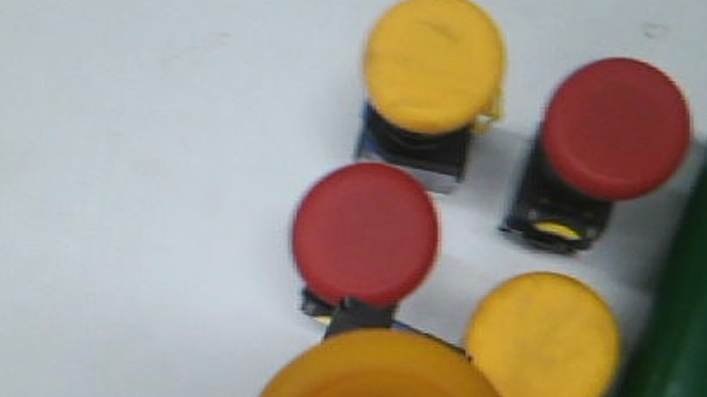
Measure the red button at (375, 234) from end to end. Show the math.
Real span ≈ 3.6 cm
Edge pixels: (293, 228), (436, 239)
Apparent span = √((436 - 293)² + (239 - 228)²) = 143 px
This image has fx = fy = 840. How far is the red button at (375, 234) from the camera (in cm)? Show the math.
Distance from the camera = focal length · real span / apparent span = 840 · 3.6 / 143 = 21.1 cm
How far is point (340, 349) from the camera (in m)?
0.116
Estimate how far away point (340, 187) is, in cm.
21.6
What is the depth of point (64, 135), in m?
0.297
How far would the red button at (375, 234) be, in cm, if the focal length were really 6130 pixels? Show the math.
Distance from the camera = focal length · real span / apparent span = 6130 · 3.6 / 143 = 154.3 cm
